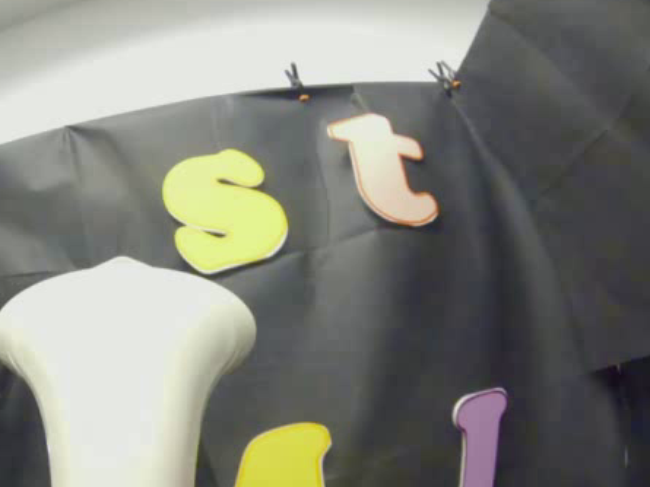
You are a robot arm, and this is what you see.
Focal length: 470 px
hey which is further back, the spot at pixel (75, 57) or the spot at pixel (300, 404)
The spot at pixel (75, 57).
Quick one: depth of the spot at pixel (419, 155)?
Roughly 91.9 centimeters.
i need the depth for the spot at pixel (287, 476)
Roughly 58.8 centimeters.
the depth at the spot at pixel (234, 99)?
Roughly 93.8 centimeters.
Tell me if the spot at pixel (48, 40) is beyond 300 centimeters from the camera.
No.
